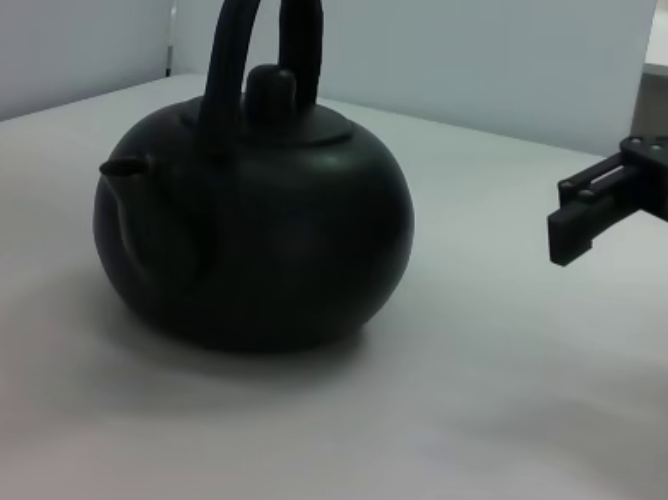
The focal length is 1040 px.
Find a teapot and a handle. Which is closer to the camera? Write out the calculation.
Teapot: at (254, 213), depth ≈ 38.9 cm
Handle: at (300, 12), depth ≈ 44.9 cm
Depths: 38.9 < 44.9
Closer: teapot
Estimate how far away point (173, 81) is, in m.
0.907
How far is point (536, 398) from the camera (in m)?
0.412
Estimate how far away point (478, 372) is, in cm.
42.8
